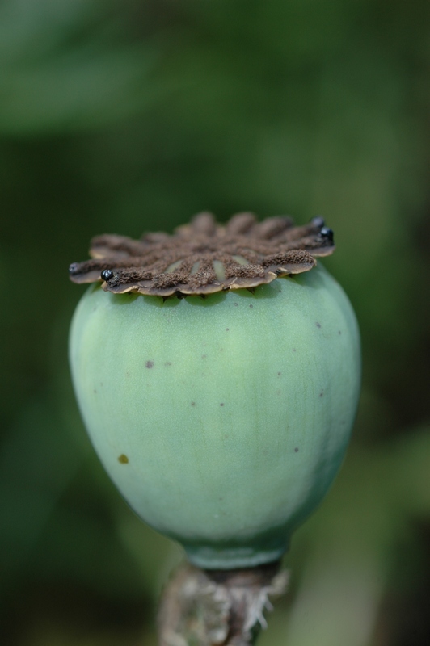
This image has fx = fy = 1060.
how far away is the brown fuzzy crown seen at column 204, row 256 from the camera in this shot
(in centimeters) Around 14.2cm.
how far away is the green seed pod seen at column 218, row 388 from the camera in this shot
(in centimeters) Around 13.1cm.
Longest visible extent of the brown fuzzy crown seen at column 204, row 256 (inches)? Around 1.4in.
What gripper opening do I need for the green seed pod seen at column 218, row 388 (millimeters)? Around 36mm.
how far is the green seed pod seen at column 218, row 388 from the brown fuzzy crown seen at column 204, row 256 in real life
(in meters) Around 0.020m.
